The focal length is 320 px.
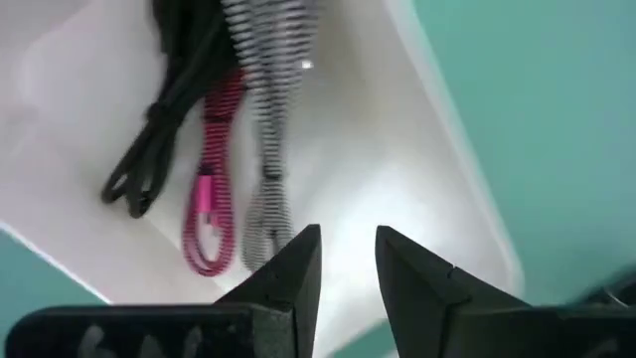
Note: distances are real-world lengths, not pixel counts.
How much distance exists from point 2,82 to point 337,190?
0.154 meters

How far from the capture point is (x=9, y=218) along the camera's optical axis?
12.1 centimetres

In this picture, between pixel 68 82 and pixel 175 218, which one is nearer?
pixel 68 82

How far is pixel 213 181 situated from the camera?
6.00 inches

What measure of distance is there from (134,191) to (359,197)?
0.113 meters

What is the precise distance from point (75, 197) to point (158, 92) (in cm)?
6.2

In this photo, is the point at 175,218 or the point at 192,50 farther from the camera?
the point at 175,218

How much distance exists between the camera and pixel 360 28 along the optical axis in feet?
0.479

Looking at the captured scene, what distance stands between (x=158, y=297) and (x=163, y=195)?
0.052 meters

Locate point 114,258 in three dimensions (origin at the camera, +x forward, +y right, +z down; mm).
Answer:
(151, -98, 36)

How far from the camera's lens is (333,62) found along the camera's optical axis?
0.150 m

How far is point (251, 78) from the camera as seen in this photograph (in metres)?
0.117

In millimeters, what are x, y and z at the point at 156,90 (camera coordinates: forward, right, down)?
(145, -75, -41)

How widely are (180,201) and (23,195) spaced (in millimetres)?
61

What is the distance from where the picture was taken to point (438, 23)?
5.83 inches

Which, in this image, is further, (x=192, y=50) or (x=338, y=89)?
(x=338, y=89)

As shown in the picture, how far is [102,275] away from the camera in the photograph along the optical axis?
144 millimetres

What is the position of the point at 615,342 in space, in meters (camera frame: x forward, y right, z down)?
(0.036, 0.033, 0.018)

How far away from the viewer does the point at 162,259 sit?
6.68 inches

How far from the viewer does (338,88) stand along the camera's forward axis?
15.5cm
